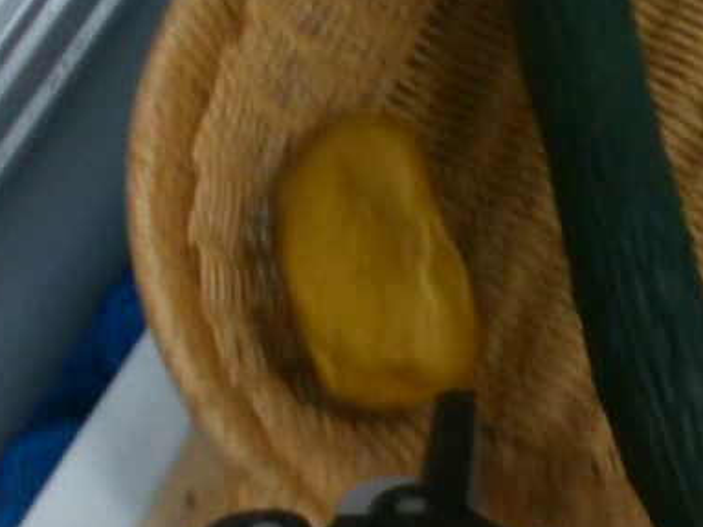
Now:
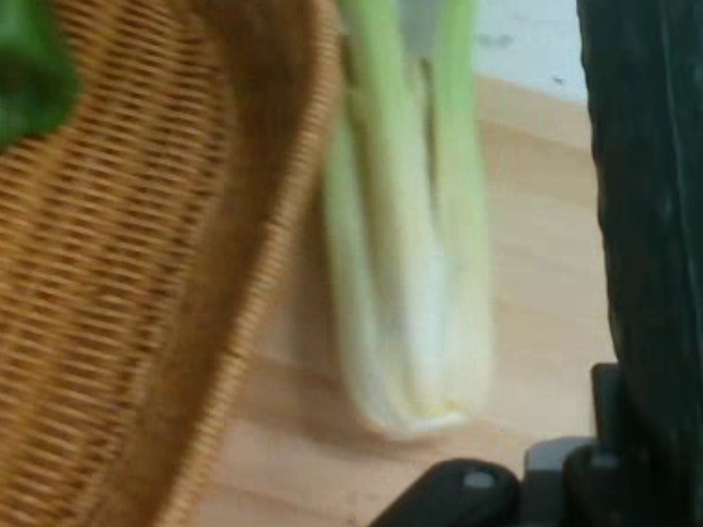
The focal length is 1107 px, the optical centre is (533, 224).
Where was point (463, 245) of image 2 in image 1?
out of view
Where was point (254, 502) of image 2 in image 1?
out of view
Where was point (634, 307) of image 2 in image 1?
moved
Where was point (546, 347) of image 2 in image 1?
out of view
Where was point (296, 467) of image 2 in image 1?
out of view
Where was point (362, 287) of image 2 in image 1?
out of view
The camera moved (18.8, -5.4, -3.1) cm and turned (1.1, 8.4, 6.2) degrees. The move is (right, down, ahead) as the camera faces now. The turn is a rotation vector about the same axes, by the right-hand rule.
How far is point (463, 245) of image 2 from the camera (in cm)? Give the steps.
In image 1: out of view, so can't triangulate
Estimated depth ≈ 41.0 cm
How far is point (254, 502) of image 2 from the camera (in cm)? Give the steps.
In image 1: out of view, so can't triangulate
Estimated depth ≈ 39.3 cm
